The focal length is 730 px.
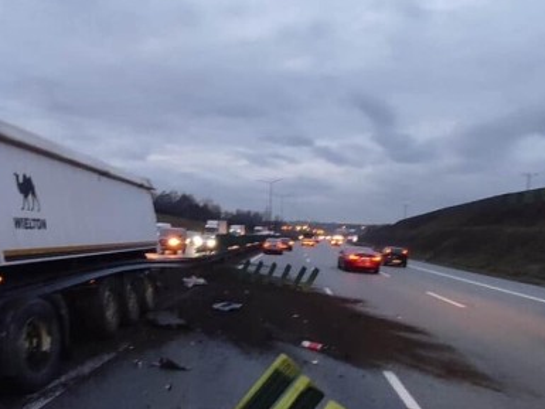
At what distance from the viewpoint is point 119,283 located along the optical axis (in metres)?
12.0

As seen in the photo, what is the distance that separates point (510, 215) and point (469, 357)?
2520 inches

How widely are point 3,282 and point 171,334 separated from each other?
4.52m

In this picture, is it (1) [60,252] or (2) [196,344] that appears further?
(2) [196,344]

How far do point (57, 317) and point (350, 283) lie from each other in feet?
61.4

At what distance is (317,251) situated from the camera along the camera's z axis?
222ft

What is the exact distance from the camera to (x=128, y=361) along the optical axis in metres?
9.64

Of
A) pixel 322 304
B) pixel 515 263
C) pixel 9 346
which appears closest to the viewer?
pixel 9 346

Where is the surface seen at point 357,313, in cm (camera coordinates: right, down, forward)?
(188, 245, 1657)

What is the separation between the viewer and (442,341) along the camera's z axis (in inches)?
505

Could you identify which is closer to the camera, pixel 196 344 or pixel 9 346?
pixel 9 346

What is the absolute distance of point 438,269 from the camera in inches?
1776

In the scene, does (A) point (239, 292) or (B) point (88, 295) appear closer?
(B) point (88, 295)

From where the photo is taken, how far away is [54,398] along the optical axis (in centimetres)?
737

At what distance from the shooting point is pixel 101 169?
11.1m

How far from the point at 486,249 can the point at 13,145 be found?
184 feet

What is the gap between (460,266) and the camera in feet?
173

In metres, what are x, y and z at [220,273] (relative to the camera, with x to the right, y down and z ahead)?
(-1.86, 2.44, 25.40)

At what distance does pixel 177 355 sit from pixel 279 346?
1.94 meters

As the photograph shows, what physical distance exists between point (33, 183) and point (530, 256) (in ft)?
153

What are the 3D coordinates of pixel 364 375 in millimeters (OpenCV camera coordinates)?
(1157, 2188, 9411)

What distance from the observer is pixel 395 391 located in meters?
8.53

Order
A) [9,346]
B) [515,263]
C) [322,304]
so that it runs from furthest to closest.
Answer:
[515,263] > [322,304] > [9,346]
